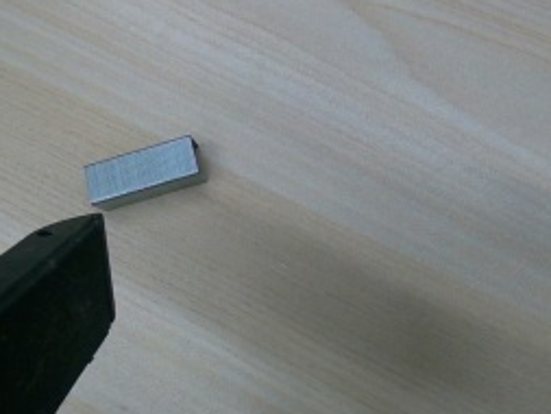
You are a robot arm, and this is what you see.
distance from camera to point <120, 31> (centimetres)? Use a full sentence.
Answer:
Point <120, 31> appears at a camera distance of 16.2 cm.
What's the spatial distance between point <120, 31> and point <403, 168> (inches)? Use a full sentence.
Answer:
The real-world distance between point <120, 31> and point <403, 168> is approximately 4.1 in.
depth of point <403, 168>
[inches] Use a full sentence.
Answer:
From the lens, point <403, 168> is about 5.5 in away.
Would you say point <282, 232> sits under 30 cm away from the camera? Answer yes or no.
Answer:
yes
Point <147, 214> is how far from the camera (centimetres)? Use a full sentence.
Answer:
Along the camera's viewing axis, point <147, 214> is 14.8 cm out.
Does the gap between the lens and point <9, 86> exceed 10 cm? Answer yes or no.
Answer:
yes
